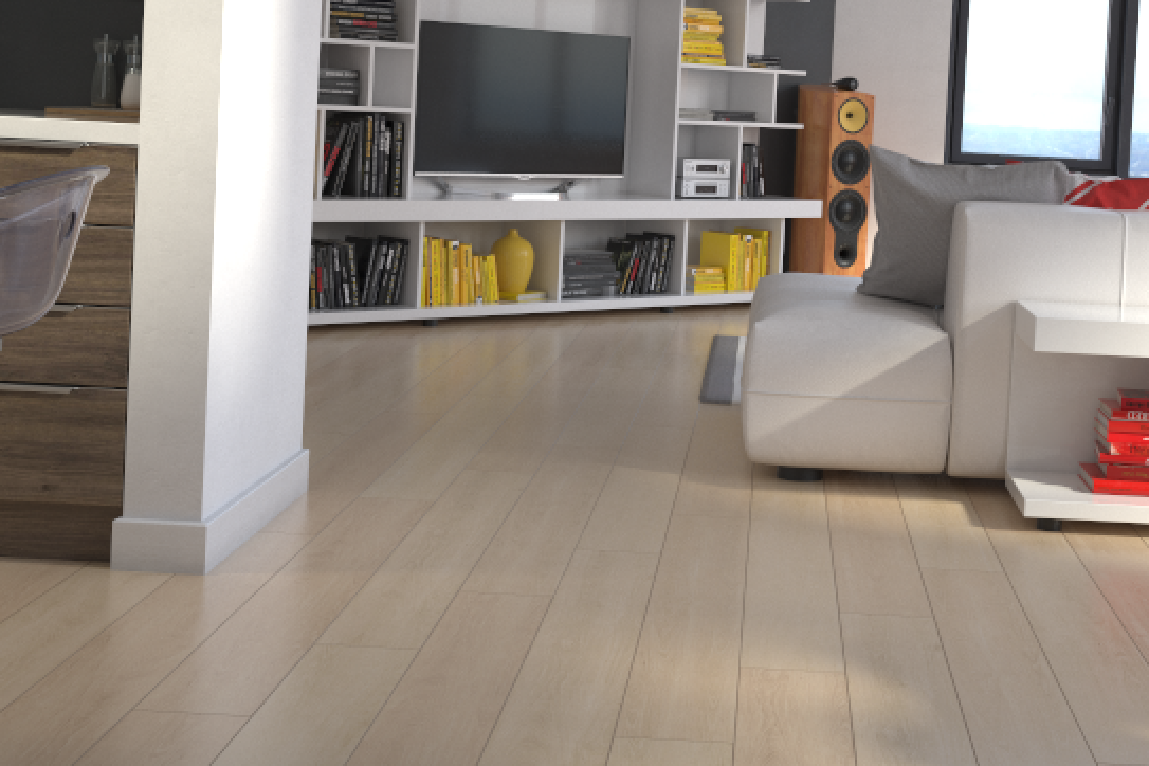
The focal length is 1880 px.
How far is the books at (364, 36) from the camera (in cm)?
729.9
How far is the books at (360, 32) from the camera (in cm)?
730.0
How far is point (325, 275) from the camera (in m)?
7.126
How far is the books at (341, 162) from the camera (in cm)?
727.4
